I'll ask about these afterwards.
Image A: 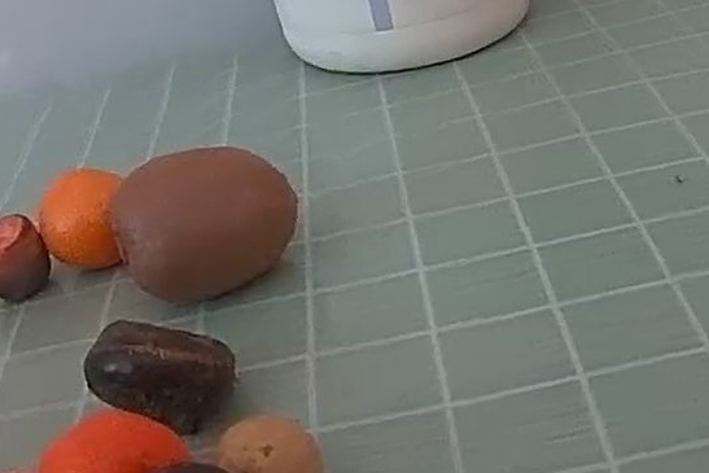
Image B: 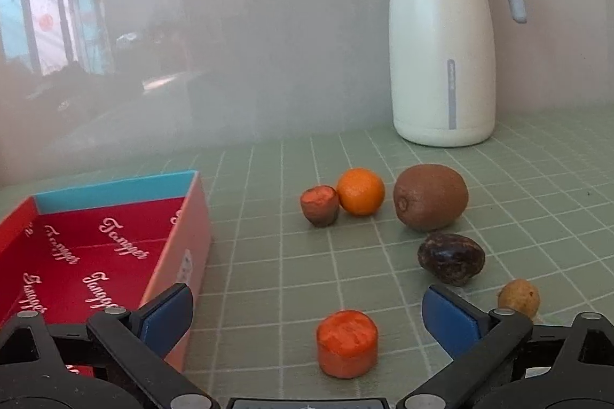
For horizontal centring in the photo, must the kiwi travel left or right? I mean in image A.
right

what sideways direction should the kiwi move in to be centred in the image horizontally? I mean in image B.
left

